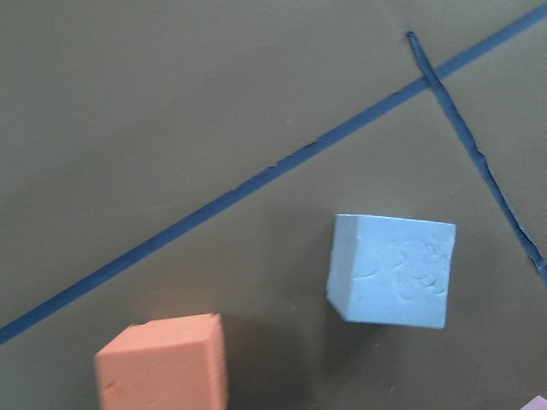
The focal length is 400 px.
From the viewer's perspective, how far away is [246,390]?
28.2 cm

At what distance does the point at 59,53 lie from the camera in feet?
0.917

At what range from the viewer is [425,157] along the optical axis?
29.2cm

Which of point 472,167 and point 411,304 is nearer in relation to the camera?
point 411,304

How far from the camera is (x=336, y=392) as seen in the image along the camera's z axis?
0.288 metres

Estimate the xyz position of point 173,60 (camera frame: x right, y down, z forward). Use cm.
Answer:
(-7.1, -10.5, 28.4)

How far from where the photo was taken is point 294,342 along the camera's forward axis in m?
0.286

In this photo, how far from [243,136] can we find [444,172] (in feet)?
0.491

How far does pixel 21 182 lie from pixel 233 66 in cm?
17.0

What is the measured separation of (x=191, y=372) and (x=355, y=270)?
10.9cm

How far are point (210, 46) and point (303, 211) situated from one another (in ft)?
0.446

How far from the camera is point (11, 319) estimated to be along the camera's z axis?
10.88 inches

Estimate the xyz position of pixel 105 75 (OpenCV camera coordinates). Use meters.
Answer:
(-0.119, -0.093, 0.281)

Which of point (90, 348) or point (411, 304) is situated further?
point (90, 348)

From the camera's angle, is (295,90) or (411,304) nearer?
(411,304)

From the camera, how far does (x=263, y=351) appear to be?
0.284 m

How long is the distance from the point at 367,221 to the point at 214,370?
123mm

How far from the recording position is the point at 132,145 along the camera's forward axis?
0.924 ft

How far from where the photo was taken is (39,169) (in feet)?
0.912

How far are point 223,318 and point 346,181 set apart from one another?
0.433ft

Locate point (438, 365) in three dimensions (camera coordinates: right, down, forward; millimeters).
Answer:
(121, 116, 292)
